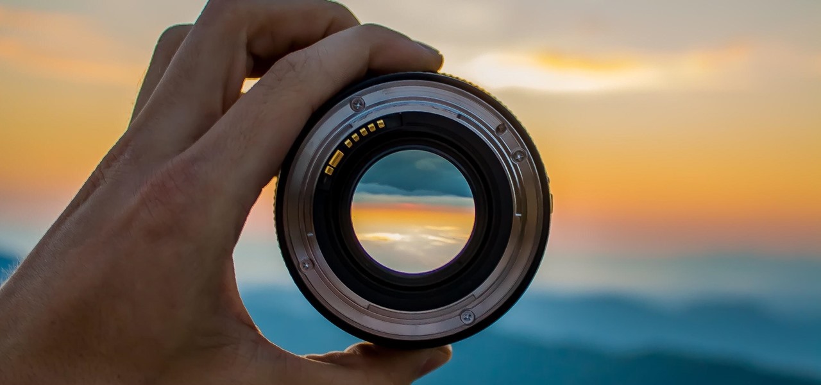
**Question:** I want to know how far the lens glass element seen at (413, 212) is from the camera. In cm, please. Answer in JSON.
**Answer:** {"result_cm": 22.0}

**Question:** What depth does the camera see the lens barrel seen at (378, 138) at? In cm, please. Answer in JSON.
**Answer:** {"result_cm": 22.1}

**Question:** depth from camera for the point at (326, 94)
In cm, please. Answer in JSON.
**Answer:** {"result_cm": 21.9}

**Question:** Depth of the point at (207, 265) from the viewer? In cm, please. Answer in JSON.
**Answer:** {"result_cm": 19.9}

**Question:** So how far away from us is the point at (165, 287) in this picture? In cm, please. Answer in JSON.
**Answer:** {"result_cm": 19.6}

